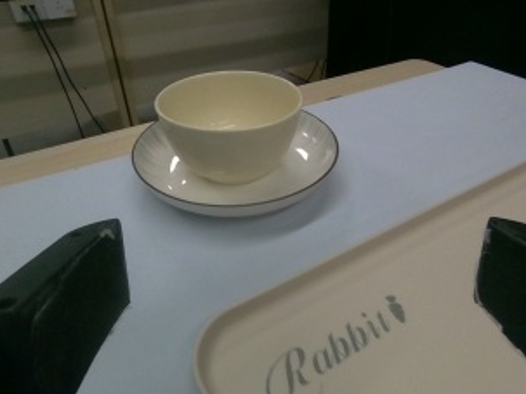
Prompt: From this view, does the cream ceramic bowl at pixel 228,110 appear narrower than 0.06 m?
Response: No.

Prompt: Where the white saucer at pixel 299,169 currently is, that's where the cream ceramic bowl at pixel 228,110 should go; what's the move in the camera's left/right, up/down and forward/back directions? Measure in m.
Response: 0.067 to the right, 0.060 down, 0.023 back

